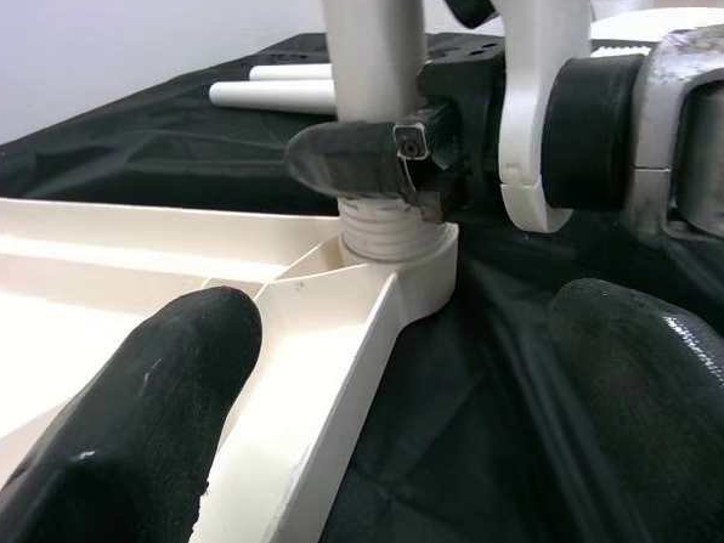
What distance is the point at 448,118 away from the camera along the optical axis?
0.158 meters

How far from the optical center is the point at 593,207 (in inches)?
5.83

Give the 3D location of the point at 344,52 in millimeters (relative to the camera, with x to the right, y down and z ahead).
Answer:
(-6, -79, 180)

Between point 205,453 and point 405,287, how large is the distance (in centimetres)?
15.1

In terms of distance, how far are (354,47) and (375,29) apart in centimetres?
1.0

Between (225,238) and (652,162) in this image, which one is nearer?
(652,162)

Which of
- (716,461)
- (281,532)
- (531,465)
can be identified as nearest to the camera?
(716,461)

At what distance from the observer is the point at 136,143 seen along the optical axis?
1.256 feet

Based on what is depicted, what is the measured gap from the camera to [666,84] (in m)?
0.121

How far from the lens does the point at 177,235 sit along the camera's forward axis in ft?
0.922

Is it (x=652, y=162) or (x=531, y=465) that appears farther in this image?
(x=531, y=465)

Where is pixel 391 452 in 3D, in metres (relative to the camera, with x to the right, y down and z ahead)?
(0.011, 0.067, 0.181)

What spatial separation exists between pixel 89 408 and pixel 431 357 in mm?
169

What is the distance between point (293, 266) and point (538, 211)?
109 millimetres

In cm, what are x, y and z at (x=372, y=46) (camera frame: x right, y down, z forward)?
(0.4, -7.9, 17.4)

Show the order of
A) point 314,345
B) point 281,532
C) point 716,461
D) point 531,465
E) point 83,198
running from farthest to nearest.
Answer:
point 83,198
point 314,345
point 531,465
point 281,532
point 716,461

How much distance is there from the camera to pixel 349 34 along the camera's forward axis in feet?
0.574

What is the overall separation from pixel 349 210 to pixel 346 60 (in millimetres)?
58

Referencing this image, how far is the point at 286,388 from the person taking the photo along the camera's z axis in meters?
0.195

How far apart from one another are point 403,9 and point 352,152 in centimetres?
5.1

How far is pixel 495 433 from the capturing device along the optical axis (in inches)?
7.14

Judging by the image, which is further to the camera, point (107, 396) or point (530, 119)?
point (530, 119)

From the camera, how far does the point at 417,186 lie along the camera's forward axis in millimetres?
168
